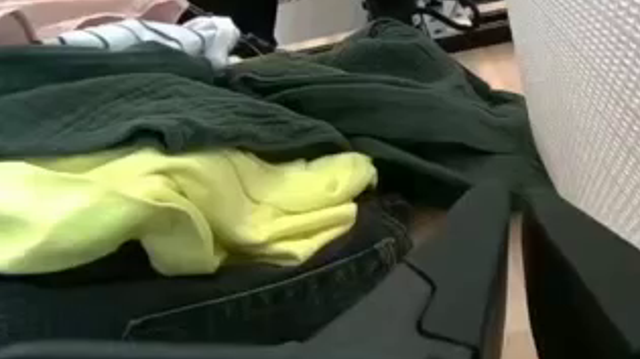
far object pixel <419, 258> vs pixel <59, 140> = Pixel <59, 140>
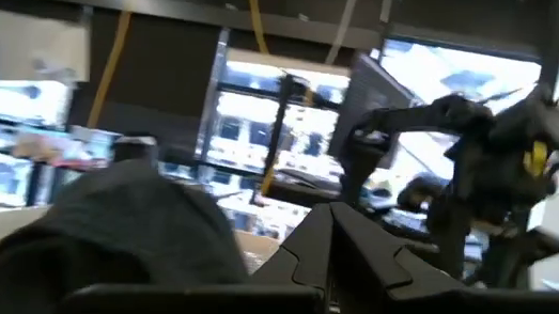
far object pixel <526, 136> vs pixel <440, 287> = Pixel <526, 136>
